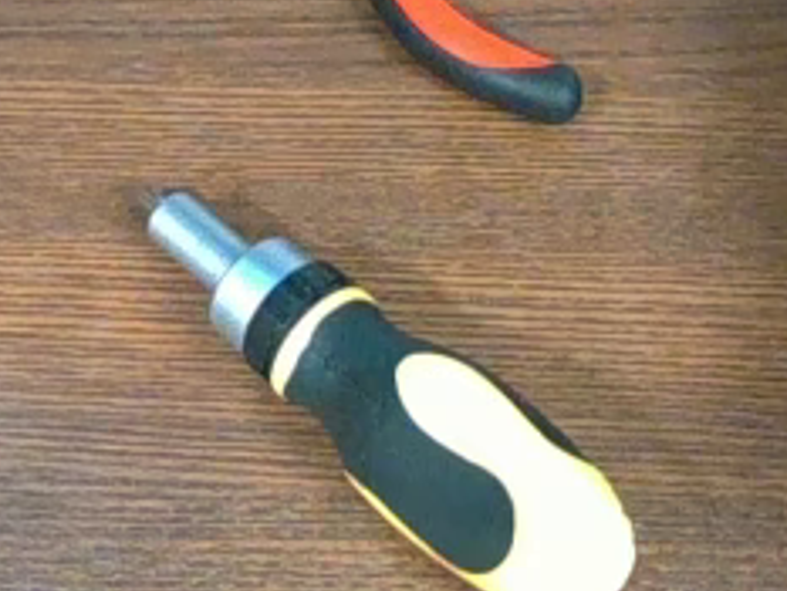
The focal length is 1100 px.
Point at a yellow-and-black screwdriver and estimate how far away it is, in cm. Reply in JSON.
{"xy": [477, 481], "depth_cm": 17.2}
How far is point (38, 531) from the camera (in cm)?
20.1
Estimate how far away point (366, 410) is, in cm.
18.2
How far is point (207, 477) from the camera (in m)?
0.206
